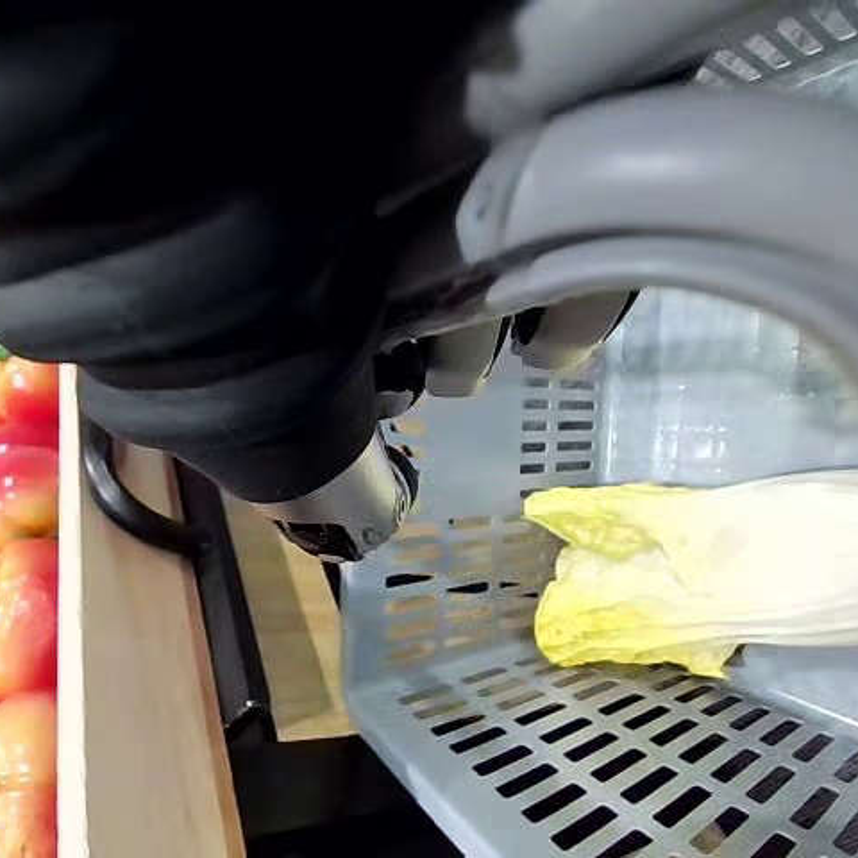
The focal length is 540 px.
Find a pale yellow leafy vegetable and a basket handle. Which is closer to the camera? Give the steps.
Pale yellow leafy vegetable: pixel (737, 574), depth ≈ 25.0 cm
Basket handle: pixel (699, 231), depth ≈ 5.3 cm
Compare the depths: 5.3 < 25.0
Closer to the camera: basket handle
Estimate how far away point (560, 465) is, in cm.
31.8
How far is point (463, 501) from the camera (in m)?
0.292
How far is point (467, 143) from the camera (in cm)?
6.3
